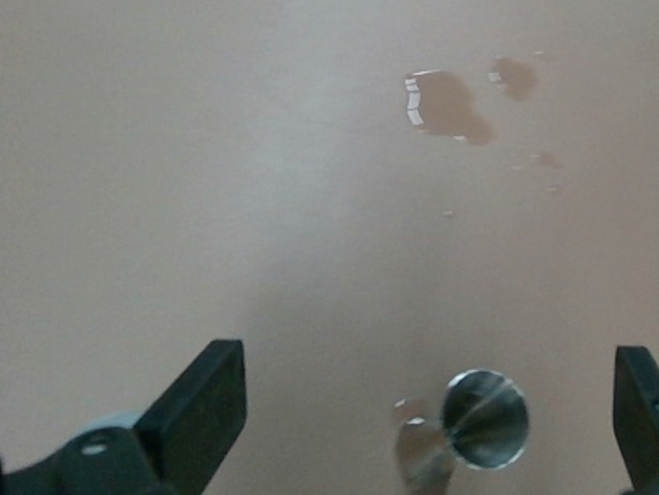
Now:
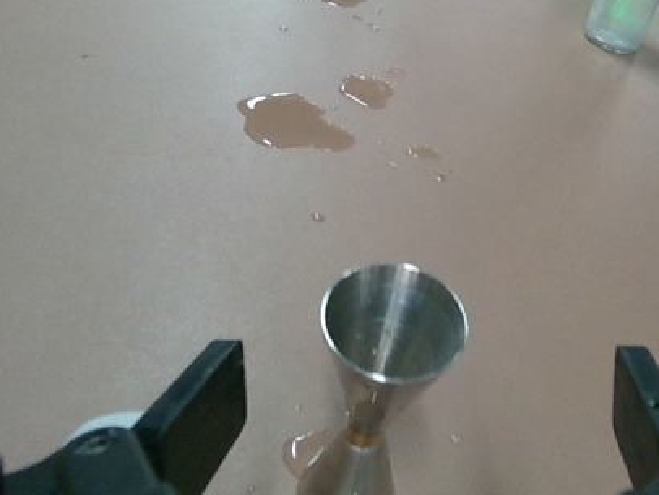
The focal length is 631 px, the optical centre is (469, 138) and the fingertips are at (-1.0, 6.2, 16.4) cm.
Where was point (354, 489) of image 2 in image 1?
[426, 471]
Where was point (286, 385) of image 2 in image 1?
[396, 357]
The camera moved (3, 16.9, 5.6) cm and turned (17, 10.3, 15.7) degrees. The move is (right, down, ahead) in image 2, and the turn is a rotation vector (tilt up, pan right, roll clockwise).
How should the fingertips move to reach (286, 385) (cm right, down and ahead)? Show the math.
Same point in image 1: (396, 357)
Lens distortion: small
Corrected for the turn = (396, 357) rotated by (-17, -10.3, -15.7) degrees = (360, 642)
Parallax in y = 642 - 385 = 257 px
Pixels from centre = 642 - 138 = 504 px
Depth = (focal length * move down - pixels from centre * move ahead) / parallax = (631 * 16.9 - 504 * 5.6) / 257 = (10663.9 - 2822.4) / 257 = 7841.5 / 257 = 30.5 cm
Right of the camera = (x - centre x) * depth / focal length = (286 - 469) * 30.5 / 631 = -8.8 cm
Down from the camera = (y - centre y) * depth / focal length = (385 - 138) * 30.5 / 631 = 11.9 cm
From the fingertips = (right, down, depth) - fingertips = (-8.8, 11.9, 30.5) - (-1.0, 6.2, 16.4) = (-7.8, 5.7, 14.1) cm
Between the fingers? no
